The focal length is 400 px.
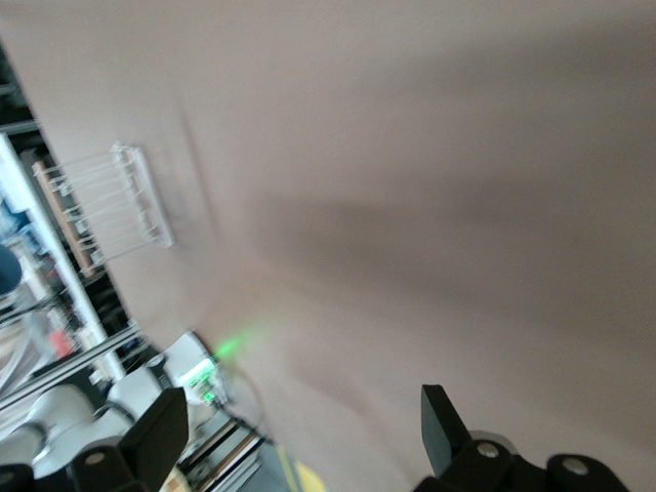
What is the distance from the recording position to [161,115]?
0.720 meters

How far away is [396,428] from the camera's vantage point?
628 mm

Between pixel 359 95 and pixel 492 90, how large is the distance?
139 millimetres

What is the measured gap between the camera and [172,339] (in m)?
1.363

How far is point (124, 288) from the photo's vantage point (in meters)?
1.547

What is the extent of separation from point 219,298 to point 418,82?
694mm

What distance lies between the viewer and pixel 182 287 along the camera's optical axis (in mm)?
1051

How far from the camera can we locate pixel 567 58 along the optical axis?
277mm

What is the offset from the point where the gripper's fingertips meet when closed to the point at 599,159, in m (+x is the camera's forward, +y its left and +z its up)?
(0.126, -0.209, 0.125)

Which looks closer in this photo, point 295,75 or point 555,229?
point 555,229

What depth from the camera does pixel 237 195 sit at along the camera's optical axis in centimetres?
65.7

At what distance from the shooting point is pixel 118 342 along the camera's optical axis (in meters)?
1.594

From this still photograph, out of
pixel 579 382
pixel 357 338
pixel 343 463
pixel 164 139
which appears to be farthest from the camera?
pixel 343 463

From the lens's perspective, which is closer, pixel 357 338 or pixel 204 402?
pixel 357 338

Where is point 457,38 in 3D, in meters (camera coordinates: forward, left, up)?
(0.321, -0.104, 0.171)

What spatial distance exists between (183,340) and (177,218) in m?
0.397

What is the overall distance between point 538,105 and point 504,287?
17.3 centimetres

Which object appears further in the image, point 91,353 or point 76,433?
point 91,353

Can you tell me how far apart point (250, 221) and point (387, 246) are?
0.281 meters

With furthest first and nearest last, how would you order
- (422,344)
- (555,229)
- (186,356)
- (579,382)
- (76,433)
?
(186,356)
(76,433)
(422,344)
(579,382)
(555,229)

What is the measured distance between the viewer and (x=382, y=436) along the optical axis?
665mm

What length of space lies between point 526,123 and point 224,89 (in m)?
0.411

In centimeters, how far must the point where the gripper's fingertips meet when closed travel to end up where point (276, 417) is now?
90.6

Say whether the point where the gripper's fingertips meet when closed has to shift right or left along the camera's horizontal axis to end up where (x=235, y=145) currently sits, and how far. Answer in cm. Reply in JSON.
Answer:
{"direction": "left", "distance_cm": 13.3}

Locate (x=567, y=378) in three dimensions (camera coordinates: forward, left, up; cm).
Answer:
(38.3, -23.1, -12.8)

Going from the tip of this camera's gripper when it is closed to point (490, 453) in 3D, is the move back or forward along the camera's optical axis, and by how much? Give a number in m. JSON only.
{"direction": "back", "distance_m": 0.062}

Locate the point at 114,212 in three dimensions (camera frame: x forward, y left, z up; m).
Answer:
(1.065, 0.584, 0.094)
